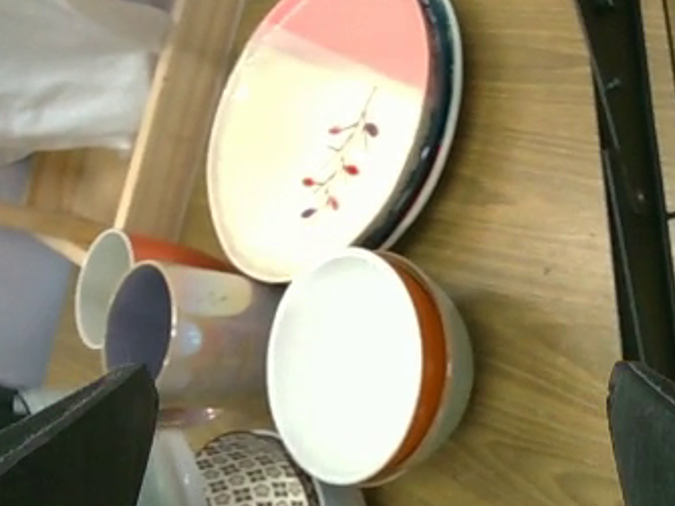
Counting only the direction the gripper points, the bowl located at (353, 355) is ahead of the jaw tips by 15.6 centimeters.
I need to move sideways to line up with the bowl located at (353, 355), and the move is 2.2 centimeters to the left.
